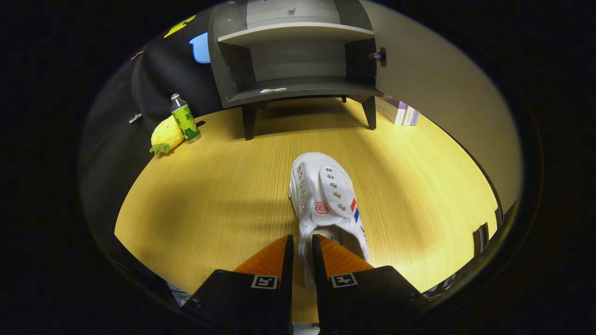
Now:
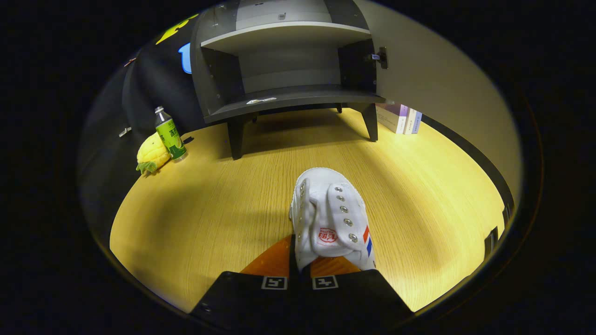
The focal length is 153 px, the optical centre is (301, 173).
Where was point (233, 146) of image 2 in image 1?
[246, 128]
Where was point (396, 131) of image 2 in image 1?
[394, 122]
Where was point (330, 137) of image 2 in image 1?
[333, 123]
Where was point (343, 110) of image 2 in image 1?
[347, 99]
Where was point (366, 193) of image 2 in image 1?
[360, 172]
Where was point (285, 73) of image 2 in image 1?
[295, 64]
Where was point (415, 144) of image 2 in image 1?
[412, 135]
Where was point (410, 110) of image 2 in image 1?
[408, 105]
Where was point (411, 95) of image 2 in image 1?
[404, 91]
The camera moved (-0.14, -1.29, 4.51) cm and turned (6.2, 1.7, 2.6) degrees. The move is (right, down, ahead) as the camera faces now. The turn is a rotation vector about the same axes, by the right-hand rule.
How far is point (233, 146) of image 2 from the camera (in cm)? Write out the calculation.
In image 1: (246, 128)
Lens distortion: too large to triangulate
Estimated depth ~ 30.5 cm
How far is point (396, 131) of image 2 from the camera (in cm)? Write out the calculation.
In image 1: (394, 122)
Lens distortion: too large to triangulate
Estimated depth ~ 34.5 cm
